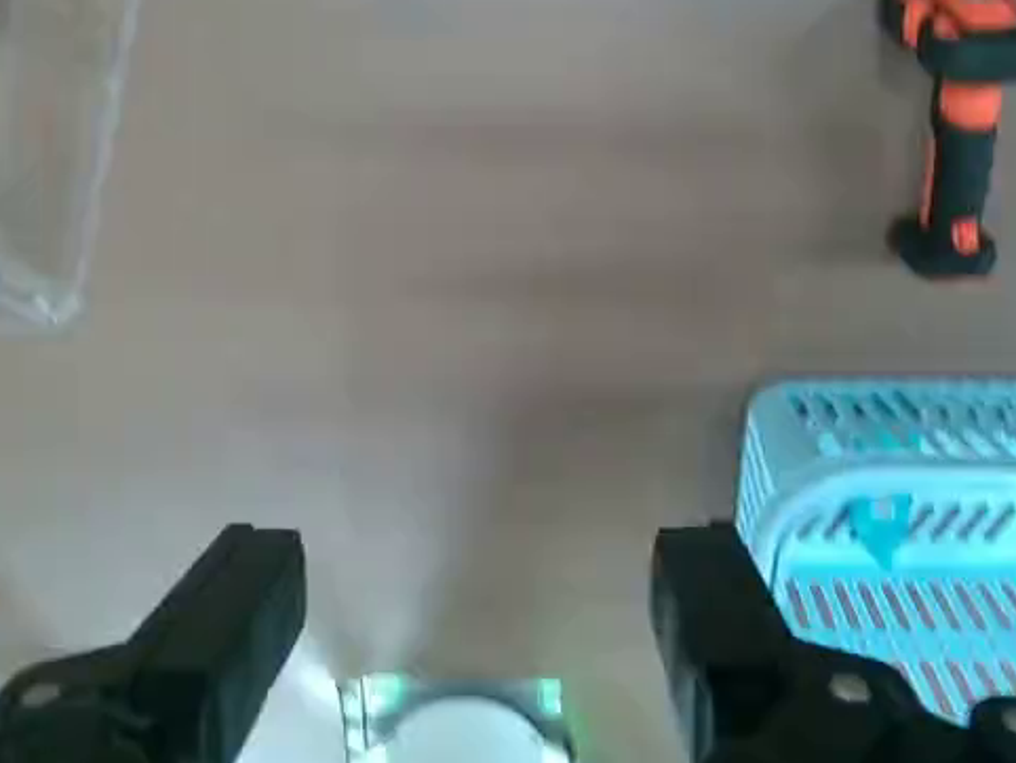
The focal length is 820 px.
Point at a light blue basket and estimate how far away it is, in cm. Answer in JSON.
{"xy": [989, 536], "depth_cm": 65.8}
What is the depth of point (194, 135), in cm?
56.1
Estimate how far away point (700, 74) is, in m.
0.540
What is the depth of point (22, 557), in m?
0.685
